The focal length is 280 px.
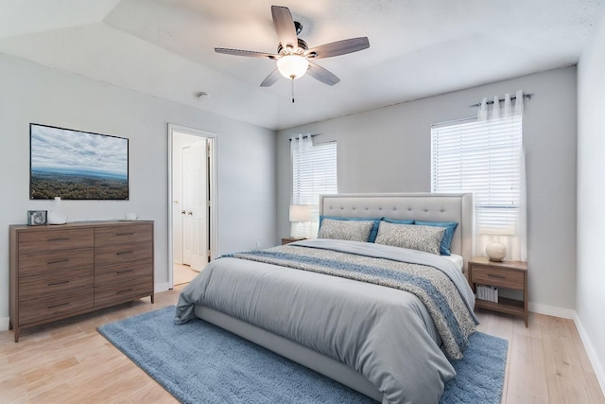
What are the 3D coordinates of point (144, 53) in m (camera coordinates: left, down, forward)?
(1.75, -1.64, 3.15)

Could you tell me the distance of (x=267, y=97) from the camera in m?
4.57

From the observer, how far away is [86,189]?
3.18 metres

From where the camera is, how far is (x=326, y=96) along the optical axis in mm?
4246

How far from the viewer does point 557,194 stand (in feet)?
9.74

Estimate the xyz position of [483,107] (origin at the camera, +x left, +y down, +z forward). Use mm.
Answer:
(-2113, -1103, 3322)

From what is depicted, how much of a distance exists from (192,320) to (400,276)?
207 centimetres

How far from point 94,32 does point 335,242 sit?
3300 millimetres

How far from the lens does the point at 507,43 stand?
2.72m

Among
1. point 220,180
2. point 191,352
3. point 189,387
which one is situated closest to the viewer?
point 189,387

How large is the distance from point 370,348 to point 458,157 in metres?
2.89

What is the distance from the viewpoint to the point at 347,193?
455 cm

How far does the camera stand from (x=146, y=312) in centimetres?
309

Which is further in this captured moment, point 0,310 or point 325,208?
point 325,208

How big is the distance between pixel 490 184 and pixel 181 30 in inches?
147

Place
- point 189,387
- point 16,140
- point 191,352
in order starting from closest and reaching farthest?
point 189,387 → point 191,352 → point 16,140

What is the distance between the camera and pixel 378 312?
5.52 feet

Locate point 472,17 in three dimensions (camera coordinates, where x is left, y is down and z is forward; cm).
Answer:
(-146, -159, 245)

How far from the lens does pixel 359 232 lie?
3658 mm

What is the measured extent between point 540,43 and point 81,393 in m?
4.59

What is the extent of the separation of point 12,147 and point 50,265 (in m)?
1.19

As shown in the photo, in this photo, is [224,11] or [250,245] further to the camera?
[250,245]
